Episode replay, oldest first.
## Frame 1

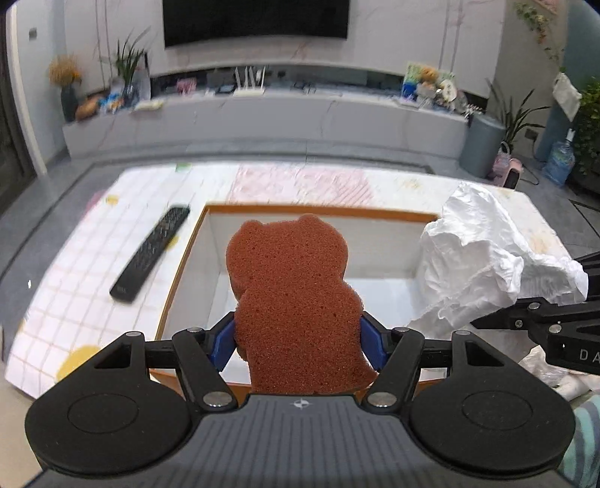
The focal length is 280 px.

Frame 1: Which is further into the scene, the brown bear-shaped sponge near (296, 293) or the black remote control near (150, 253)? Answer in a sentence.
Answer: Of the brown bear-shaped sponge near (296, 293) and the black remote control near (150, 253), the camera is farther from the black remote control.
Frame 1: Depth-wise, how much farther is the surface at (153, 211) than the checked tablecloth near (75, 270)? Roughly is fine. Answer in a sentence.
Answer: The distance from the camera to the surface at (153, 211) exceeds that to the checked tablecloth near (75, 270) by 117 millimeters.
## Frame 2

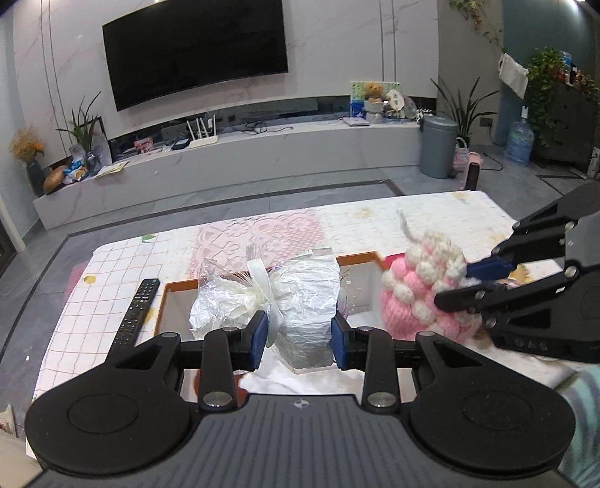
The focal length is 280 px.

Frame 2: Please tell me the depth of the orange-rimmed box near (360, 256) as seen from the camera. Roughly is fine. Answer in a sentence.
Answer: The camera sees the orange-rimmed box near (360, 256) at a depth of 361 millimeters.
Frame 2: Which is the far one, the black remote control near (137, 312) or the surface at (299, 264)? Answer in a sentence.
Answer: Of the black remote control near (137, 312) and the surface at (299, 264), the one with the larger depth is the black remote control near (137, 312).
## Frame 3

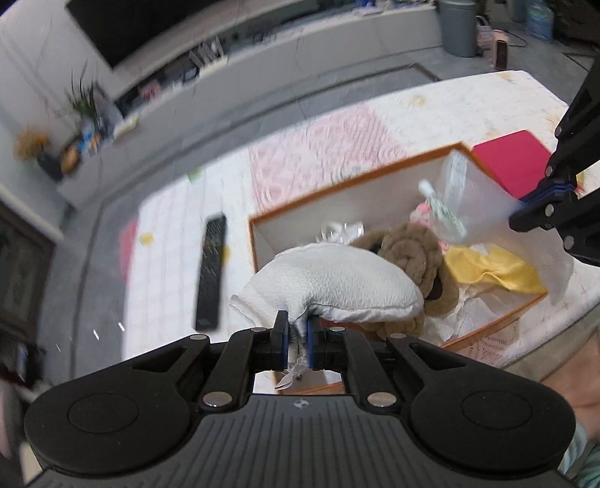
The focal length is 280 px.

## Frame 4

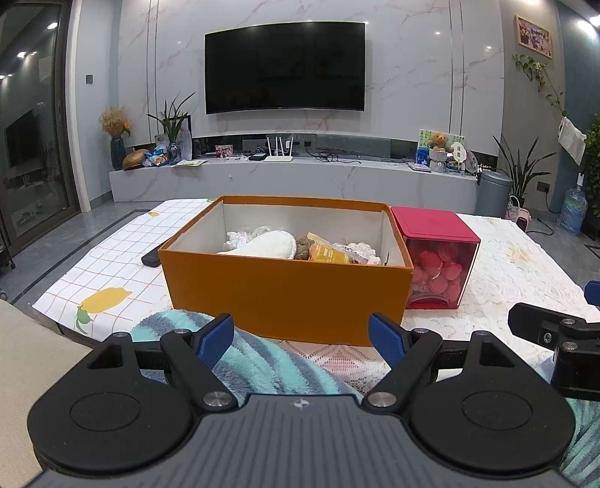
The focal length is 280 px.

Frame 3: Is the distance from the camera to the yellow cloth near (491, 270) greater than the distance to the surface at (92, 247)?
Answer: no
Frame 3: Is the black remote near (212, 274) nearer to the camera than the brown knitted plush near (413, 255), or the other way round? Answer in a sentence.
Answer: From the camera's viewpoint, the closer of the brown knitted plush near (413, 255) and the black remote near (212, 274) is the brown knitted plush.
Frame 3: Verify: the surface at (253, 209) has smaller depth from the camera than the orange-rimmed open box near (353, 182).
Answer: no
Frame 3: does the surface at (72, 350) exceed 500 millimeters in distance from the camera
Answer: yes
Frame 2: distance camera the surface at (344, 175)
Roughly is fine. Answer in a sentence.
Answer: The surface at (344, 175) appears at a camera distance of 1737 millimeters.
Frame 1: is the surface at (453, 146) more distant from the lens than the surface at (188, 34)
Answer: yes
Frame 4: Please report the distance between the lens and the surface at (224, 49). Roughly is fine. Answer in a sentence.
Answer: The distance between the lens and the surface at (224, 49) is 1600 millimeters.
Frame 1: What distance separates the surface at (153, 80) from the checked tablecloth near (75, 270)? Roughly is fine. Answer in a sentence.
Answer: distance from the surface at (153, 80) to the checked tablecloth near (75, 270) is roughly 1870 millimeters
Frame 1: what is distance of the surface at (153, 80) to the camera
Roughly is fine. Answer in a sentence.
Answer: From where the picture was taken, the surface at (153, 80) is about 1547 millimeters away.
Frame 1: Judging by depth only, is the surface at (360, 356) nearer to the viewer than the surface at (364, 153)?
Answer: yes
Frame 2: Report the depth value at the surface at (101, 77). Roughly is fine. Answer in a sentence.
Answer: The camera is separated from the surface at (101, 77) by 1269 millimeters.
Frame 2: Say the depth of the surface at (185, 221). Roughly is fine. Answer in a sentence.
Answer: The estimated depth of the surface at (185, 221) from the camera is 1470 millimeters.
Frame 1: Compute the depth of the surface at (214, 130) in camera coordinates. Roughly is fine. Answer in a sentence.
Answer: The distance from the camera to the surface at (214, 130) is 1609 millimeters.
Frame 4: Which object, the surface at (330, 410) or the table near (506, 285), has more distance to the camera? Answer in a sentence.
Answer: Between the surface at (330, 410) and the table near (506, 285), the one lying at greater depth is the table near (506, 285).
